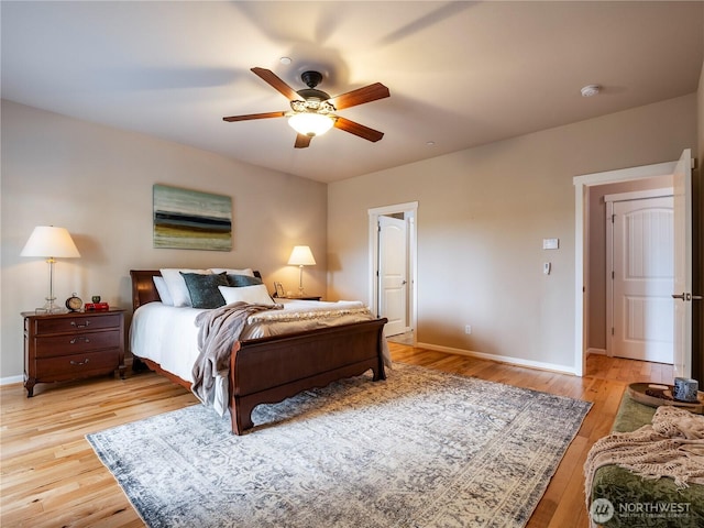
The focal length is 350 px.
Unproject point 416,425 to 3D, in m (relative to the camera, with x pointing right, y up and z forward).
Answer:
(0.47, -1.17, 2.54)

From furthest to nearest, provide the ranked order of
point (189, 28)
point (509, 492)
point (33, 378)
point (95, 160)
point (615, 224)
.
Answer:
point (615, 224) > point (95, 160) > point (33, 378) > point (189, 28) > point (509, 492)

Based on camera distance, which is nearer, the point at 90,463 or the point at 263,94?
the point at 90,463

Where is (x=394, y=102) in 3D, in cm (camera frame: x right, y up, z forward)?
(40, 151, 327)

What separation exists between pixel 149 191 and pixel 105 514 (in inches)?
139

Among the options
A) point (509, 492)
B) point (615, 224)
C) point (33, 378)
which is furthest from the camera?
point (615, 224)

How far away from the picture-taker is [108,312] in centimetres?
350

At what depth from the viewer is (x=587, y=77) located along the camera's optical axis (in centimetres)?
285

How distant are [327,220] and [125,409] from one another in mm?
4294

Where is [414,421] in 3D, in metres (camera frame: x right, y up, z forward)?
(0.46, -1.17, 2.60)

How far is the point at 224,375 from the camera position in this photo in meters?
2.42

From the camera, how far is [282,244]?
562 centimetres

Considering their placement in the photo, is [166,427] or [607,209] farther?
[607,209]

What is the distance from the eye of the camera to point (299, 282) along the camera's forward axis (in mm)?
5875

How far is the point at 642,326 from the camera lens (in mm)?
4438

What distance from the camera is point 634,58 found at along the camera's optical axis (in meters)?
2.60

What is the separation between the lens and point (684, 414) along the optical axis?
142 centimetres

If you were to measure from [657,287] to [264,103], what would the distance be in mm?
5078

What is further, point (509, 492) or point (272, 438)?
point (272, 438)

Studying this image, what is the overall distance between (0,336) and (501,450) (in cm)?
442

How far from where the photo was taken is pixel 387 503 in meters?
1.70

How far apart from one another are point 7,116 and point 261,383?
3.56 metres

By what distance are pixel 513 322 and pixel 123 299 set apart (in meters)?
4.59
